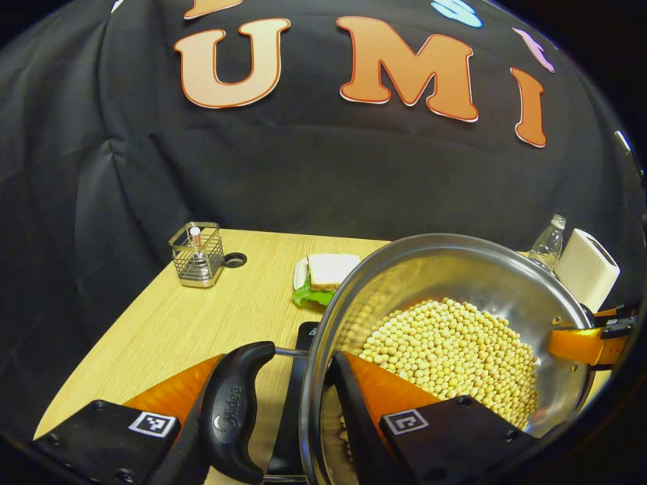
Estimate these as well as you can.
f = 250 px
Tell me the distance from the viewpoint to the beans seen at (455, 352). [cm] 18.1
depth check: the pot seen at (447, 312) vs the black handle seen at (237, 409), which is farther pot
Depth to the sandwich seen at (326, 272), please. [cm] 43.1
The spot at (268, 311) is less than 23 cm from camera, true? No
